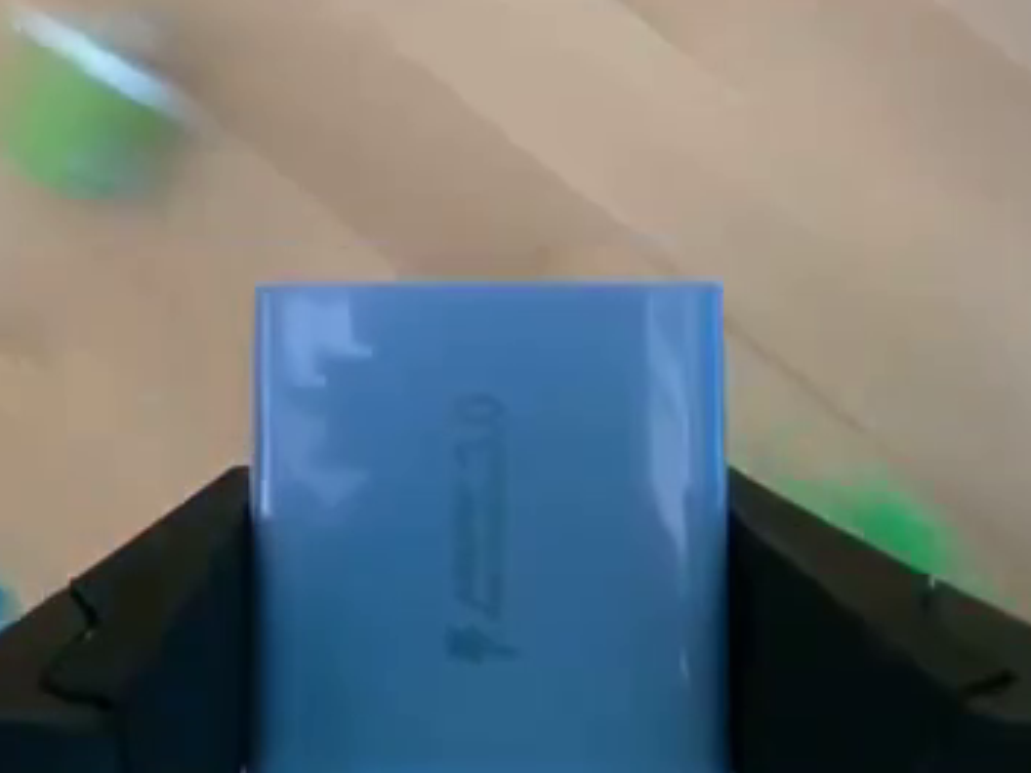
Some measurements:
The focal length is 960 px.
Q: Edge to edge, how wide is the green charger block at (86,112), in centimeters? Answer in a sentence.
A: The true width of the green charger block at (86,112) is 5.6 cm.
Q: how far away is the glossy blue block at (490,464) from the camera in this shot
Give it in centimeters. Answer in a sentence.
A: The depth of the glossy blue block at (490,464) is 8.6 cm.
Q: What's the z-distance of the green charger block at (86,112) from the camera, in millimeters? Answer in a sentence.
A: The green charger block at (86,112) sits 268 mm from the camera.
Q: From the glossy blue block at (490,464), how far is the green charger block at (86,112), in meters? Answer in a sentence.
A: The direct distance between the glossy blue block at (490,464) and the green charger block at (86,112) works out to 0.219 m.
